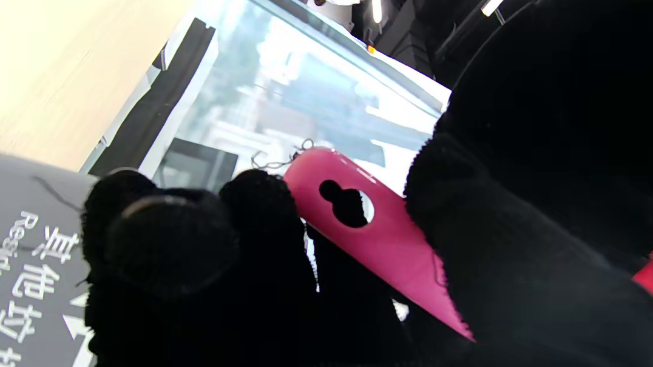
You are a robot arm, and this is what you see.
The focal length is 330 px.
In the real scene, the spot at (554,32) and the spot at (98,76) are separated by 441 millimetres, point to point.
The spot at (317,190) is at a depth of 99 millimetres.
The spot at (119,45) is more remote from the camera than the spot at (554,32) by 307 millimetres.
